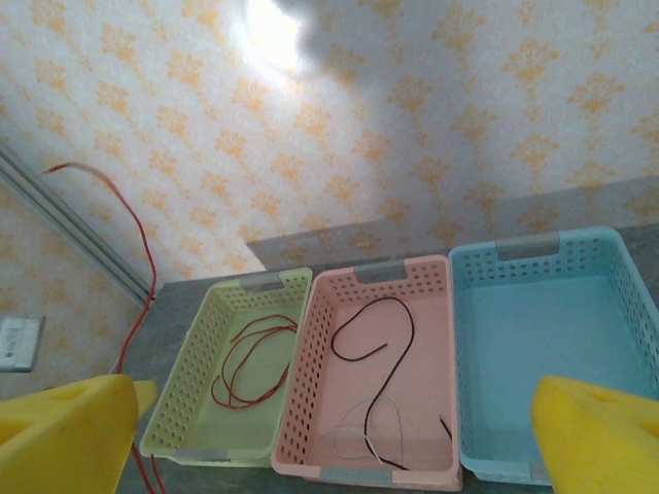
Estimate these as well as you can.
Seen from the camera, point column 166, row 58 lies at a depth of 55.0cm.
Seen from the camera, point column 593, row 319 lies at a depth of 51.3cm.
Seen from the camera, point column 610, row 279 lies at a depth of 53.1cm.
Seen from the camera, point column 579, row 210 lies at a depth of 60.3cm.
